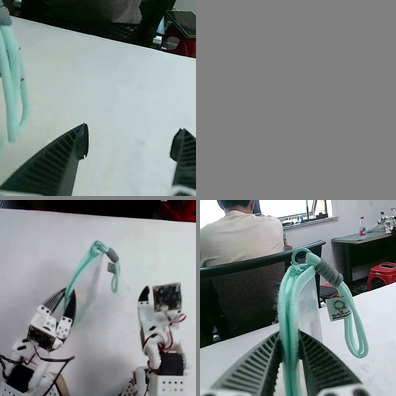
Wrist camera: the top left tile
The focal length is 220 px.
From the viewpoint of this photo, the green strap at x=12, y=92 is 7in away.
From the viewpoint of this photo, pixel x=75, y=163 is 5in away.
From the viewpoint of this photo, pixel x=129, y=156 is 12in away.
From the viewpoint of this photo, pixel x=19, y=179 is 3in away.
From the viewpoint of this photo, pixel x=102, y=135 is 13in away.
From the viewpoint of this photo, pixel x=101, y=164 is 11in away.
